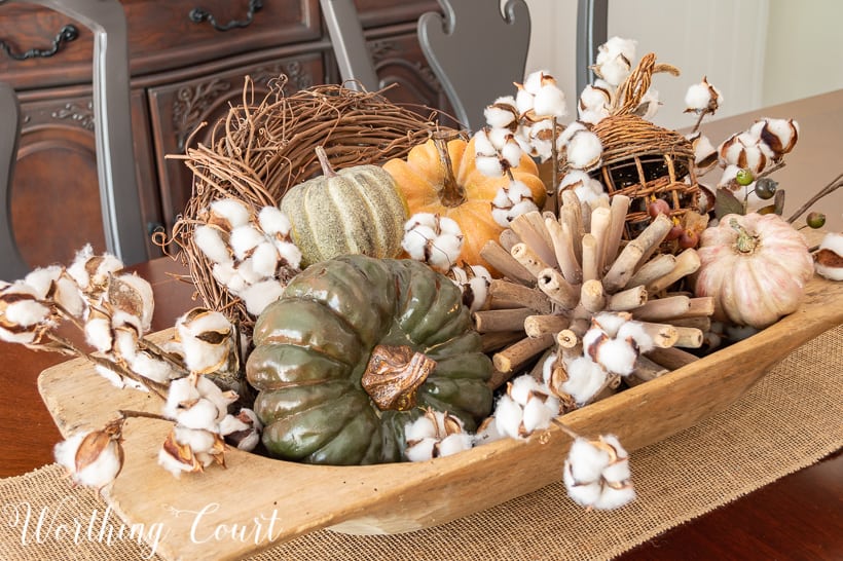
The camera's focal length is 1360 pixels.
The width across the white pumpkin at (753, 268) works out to 10.0 centimeters.
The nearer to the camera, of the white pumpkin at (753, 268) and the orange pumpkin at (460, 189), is the white pumpkin.
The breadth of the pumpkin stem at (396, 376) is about 5.4 centimeters.
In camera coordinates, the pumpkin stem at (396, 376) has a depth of 107.9 centimeters.
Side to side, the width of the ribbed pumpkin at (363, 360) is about 18.2 centimeters.
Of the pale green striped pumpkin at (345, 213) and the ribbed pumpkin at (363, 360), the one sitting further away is the pale green striped pumpkin.
